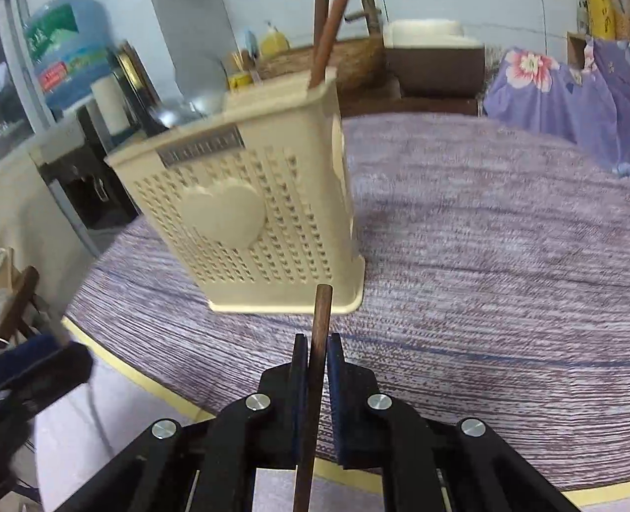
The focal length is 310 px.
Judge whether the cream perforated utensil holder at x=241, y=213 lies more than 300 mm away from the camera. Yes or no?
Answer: No.
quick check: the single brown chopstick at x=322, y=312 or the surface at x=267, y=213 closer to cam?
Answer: The single brown chopstick at x=322, y=312 sits closer.
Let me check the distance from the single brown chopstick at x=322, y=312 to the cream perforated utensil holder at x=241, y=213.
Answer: The distance is about 76 mm.
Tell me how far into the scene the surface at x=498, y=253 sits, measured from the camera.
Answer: Looks like 222 mm.
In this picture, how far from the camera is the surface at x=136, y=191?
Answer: Roughly 167 mm.
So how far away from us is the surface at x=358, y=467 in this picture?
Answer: 63 mm.
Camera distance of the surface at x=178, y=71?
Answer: Looks like 730 mm.
